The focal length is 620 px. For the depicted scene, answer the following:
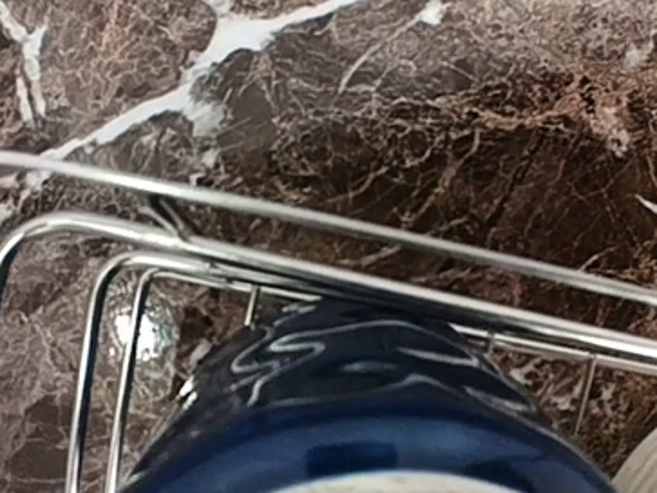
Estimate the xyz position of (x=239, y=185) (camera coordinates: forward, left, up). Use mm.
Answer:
(176, 25, 17)

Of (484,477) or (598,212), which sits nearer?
(484,477)

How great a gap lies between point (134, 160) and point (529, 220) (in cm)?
11.7

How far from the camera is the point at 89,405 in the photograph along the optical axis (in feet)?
0.584

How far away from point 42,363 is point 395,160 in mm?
124

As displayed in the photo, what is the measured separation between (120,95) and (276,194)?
0.057m

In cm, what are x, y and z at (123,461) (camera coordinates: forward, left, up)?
(17.8, 6.4, -6.6)

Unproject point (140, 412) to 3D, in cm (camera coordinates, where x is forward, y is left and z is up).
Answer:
(17.8, 5.7, -5.0)

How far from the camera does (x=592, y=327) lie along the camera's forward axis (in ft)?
0.577

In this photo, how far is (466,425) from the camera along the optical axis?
0.065 metres

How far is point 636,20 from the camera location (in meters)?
0.175

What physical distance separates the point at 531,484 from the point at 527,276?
4.73 inches

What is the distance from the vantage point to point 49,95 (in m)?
0.177

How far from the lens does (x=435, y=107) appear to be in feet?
0.576

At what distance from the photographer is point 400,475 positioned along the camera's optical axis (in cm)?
6.1

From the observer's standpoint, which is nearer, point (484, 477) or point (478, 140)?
point (484, 477)

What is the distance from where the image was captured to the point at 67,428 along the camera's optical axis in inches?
7.01

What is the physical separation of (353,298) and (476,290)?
36 mm

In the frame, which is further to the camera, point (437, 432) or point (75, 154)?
point (75, 154)

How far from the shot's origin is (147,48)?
17.6cm

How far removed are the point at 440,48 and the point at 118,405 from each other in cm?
14.4
